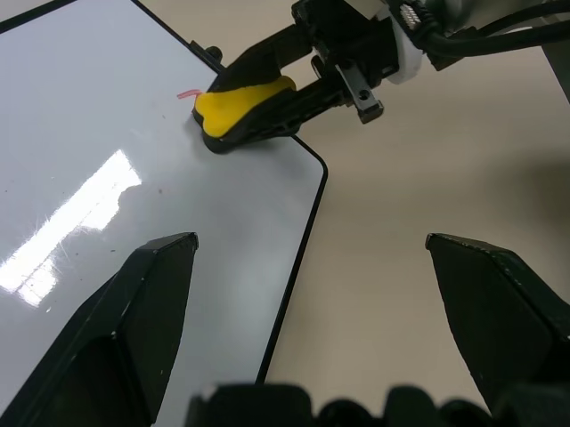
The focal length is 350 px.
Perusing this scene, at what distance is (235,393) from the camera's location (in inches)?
1.95

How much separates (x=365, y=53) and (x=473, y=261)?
135 mm

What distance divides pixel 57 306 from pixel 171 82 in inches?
5.71

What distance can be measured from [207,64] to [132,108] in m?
0.075

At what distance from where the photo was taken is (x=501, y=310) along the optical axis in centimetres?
7.0

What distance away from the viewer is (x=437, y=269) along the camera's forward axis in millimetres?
100

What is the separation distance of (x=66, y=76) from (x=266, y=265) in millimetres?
143

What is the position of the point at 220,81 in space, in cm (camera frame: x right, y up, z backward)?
(-3.7, 7.8, -20.3)

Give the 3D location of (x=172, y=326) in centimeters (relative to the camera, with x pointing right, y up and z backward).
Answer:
(-2.6, -2.6, -8.1)

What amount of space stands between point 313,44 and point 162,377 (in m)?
0.182

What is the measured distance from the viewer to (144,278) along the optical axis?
0.068 metres

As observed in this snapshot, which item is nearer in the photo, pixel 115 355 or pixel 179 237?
pixel 115 355

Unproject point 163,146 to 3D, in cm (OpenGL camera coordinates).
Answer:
(-6.7, 3.8, -19.3)

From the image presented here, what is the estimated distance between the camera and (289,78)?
0.227m

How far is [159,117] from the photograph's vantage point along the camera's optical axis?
0.656ft

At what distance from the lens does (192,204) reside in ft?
0.616

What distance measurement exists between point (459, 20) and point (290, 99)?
0.087 m

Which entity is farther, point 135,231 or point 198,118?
point 198,118

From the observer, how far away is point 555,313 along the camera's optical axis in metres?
0.062

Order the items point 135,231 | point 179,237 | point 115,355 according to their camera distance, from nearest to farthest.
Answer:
point 115,355 → point 179,237 → point 135,231

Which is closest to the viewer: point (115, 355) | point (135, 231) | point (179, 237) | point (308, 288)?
point (115, 355)

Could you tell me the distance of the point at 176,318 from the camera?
0.281 ft

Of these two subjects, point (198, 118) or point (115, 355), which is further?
point (198, 118)
